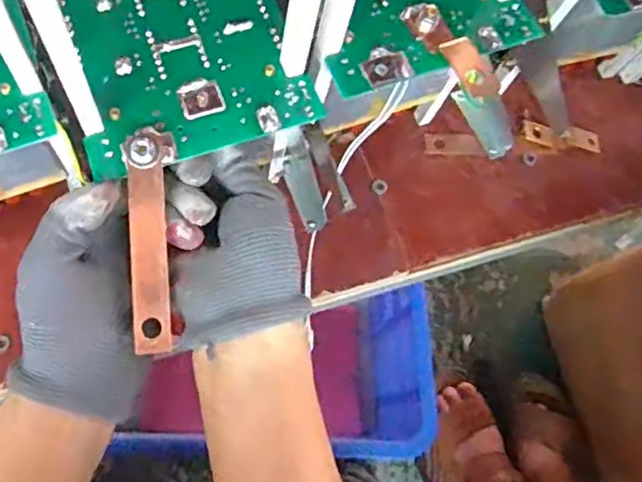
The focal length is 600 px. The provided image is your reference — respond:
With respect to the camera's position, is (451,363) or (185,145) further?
(451,363)

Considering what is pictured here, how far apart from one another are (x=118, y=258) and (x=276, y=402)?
107 mm

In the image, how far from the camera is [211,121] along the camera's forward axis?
320 mm

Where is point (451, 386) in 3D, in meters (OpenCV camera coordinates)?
(0.173, 0.195, 0.901)

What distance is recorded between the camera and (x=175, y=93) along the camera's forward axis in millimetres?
320

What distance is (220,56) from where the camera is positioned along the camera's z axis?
1.090 ft

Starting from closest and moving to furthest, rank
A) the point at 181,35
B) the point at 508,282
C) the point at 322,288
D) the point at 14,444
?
the point at 14,444 → the point at 181,35 → the point at 322,288 → the point at 508,282

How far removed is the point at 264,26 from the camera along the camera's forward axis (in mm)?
343

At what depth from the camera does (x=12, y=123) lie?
300 millimetres

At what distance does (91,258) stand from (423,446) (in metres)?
0.509

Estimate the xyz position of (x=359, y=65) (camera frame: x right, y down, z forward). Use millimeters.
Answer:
(21, -101, 342)

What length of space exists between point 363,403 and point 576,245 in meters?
0.455

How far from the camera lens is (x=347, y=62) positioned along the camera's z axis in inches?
13.47

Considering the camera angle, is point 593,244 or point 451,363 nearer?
point 451,363

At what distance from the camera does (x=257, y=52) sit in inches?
13.28

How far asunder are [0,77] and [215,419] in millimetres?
216

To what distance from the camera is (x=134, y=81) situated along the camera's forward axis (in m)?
0.319

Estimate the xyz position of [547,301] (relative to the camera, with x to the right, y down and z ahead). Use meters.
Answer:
(0.325, 0.083, 0.965)

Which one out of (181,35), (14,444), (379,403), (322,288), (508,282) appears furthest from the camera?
(508,282)

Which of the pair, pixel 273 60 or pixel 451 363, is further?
pixel 451 363

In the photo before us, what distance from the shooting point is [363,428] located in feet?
2.795

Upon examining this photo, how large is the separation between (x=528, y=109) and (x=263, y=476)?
0.388 meters

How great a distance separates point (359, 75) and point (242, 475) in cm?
21.9
